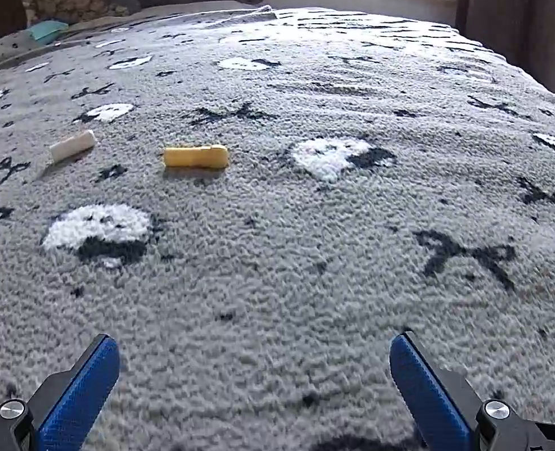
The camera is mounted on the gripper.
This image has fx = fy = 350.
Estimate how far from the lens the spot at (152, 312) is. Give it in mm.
189 mm
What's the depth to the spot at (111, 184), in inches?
11.3 in
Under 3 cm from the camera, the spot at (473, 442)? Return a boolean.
False
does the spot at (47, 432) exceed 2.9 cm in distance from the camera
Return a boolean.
True
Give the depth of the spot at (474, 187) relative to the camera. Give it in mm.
282 mm
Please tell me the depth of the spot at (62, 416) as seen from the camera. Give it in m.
0.064 m
